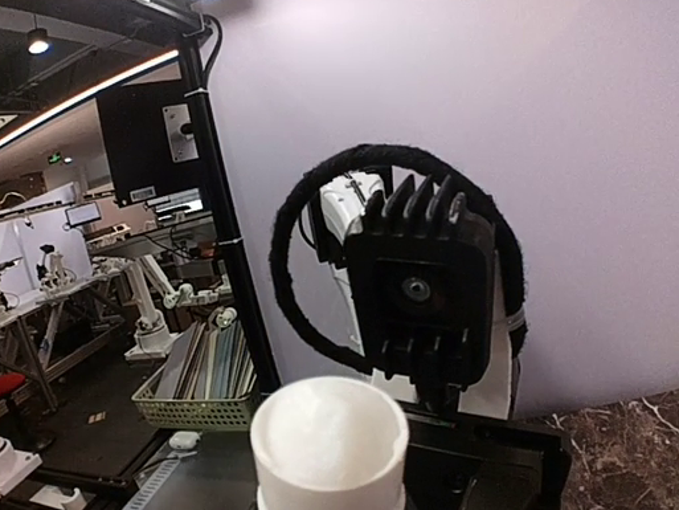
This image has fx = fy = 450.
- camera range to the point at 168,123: 804 mm
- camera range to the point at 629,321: 643 mm
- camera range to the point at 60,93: 4025 mm
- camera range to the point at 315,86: 662 mm
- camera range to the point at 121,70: 3874 mm
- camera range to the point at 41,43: 2471 mm
